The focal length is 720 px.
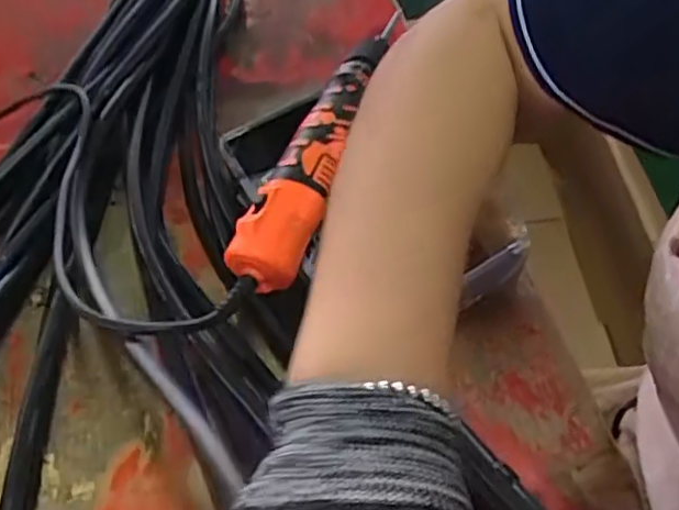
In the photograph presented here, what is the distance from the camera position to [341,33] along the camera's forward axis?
0.734 m

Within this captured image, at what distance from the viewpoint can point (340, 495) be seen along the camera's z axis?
19.9cm

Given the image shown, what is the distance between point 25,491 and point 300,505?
0.270 metres

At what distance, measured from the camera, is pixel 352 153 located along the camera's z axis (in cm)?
29.8

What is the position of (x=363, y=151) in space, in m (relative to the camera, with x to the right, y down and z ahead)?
(0.010, -0.042, 0.295)

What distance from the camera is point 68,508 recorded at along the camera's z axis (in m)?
0.419

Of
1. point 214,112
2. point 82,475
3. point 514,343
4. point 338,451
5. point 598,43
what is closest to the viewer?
point 338,451

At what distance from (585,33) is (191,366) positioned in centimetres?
28.5

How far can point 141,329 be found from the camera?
37.9 cm

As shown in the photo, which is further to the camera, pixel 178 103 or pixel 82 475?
pixel 178 103

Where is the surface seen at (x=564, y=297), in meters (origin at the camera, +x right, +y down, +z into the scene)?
(0.489, 0.092, 1.582)

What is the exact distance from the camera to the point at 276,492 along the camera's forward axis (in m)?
0.208

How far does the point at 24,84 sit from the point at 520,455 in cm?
51.0

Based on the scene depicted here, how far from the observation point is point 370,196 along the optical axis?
0.287 metres

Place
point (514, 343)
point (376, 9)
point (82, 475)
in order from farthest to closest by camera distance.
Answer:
point (376, 9), point (514, 343), point (82, 475)

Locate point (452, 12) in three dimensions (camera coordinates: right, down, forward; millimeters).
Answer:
(51, -110, 330)

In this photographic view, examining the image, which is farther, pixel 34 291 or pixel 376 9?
pixel 376 9

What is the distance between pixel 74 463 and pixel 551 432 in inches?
11.49

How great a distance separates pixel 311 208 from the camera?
0.448 m

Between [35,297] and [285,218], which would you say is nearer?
[285,218]

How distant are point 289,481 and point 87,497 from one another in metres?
0.264

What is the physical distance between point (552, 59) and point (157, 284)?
290 millimetres

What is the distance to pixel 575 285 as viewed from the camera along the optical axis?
1585 millimetres
